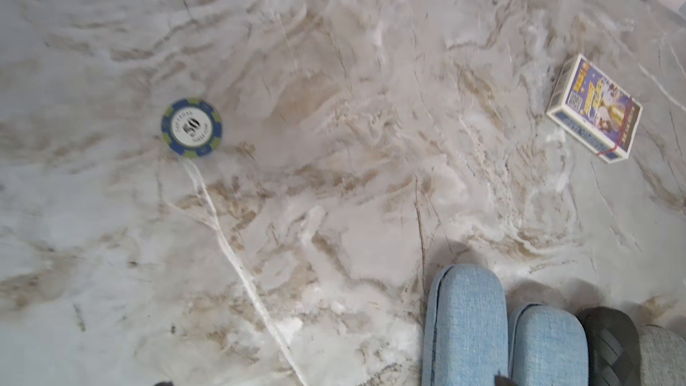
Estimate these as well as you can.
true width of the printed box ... 9.1 cm
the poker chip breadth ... 4.0 cm
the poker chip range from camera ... 22.2 cm
